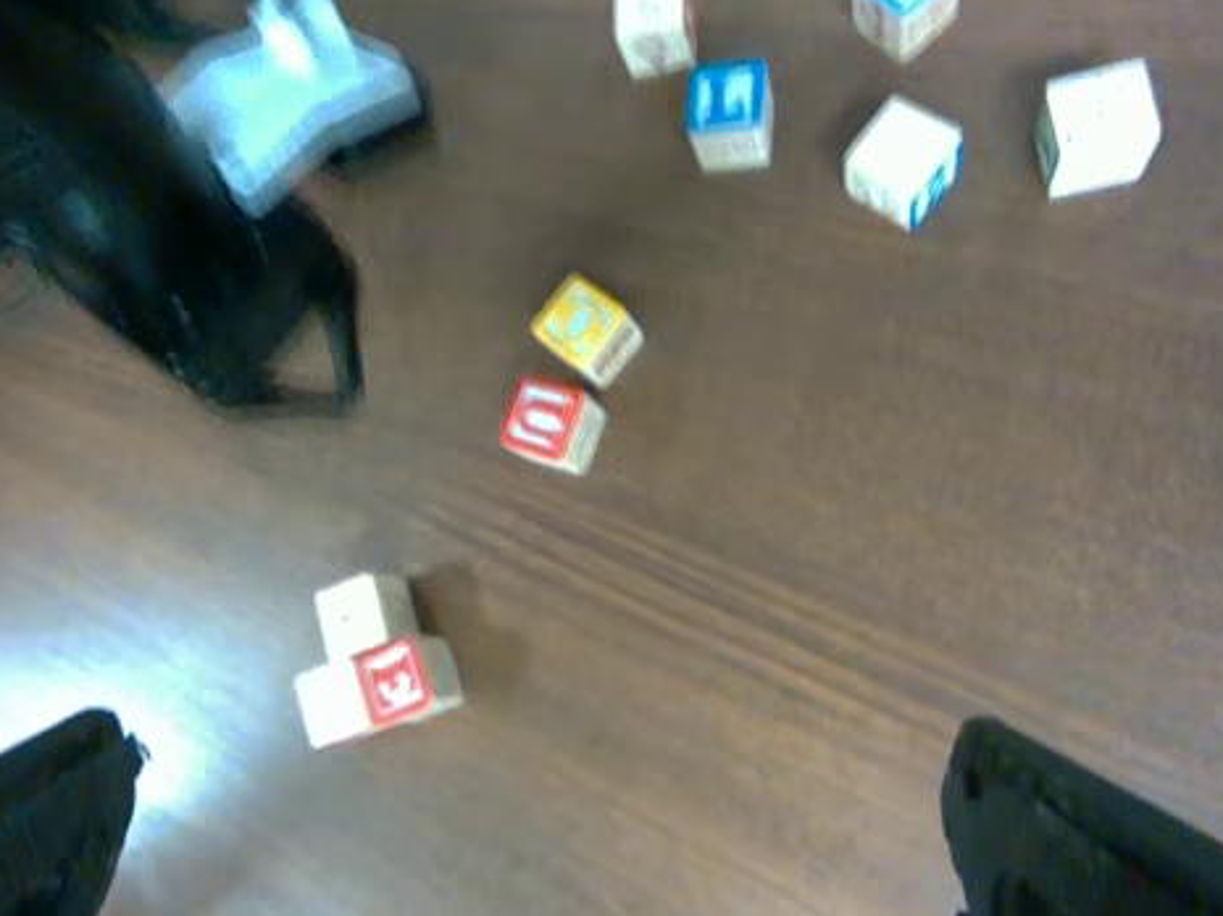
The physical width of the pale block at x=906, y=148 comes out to 4.0 cm.
